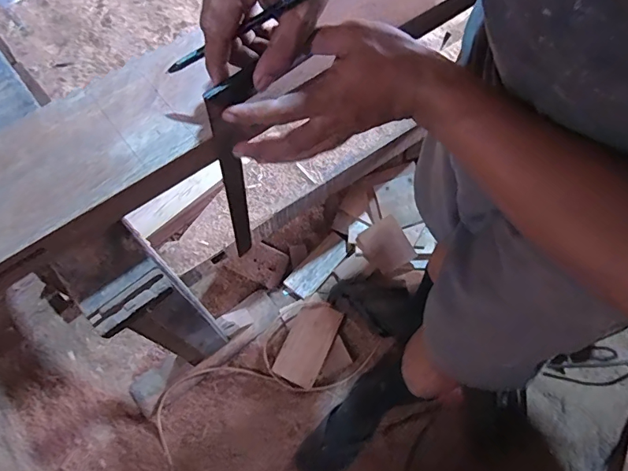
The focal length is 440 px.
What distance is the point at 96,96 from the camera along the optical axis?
40.6cm

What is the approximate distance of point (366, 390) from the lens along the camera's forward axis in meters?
1.062

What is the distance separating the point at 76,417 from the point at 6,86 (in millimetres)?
792

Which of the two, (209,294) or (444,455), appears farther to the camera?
(209,294)

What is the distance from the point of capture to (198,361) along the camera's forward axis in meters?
1.065

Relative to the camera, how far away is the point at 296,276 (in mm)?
1170

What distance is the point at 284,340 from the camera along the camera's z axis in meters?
1.108

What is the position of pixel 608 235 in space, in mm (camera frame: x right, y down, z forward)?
(179, 0, 268)

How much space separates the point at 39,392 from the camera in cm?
103.8

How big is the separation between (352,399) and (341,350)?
12.0 cm

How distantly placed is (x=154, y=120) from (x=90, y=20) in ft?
5.122

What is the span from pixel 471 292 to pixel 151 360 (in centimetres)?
86.2

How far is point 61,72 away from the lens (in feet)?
5.012

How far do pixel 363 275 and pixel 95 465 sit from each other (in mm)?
759

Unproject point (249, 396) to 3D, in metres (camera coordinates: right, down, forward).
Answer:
(-0.154, 0.384, 1.050)

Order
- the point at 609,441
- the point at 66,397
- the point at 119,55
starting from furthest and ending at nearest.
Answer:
the point at 119,55 → the point at 66,397 → the point at 609,441

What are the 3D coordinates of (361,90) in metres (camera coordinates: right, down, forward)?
(0.037, -0.115, 0.349)

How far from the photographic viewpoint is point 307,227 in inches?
48.53

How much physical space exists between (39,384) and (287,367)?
0.589 m

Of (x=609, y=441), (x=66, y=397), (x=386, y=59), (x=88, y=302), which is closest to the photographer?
(x=386, y=59)

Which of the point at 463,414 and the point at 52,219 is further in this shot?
the point at 463,414

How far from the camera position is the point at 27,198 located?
0.358 metres

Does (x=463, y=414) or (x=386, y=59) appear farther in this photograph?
(x=463, y=414)
